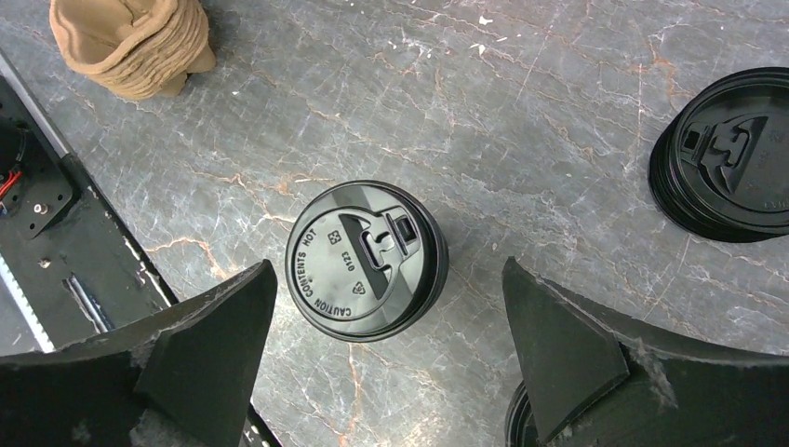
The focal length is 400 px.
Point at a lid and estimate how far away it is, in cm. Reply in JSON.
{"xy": [366, 263], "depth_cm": 21.0}
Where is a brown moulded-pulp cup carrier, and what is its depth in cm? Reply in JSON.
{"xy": [132, 42], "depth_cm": 29.4}
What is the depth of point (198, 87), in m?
0.38
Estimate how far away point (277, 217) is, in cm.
34.0
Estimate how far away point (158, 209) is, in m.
0.37
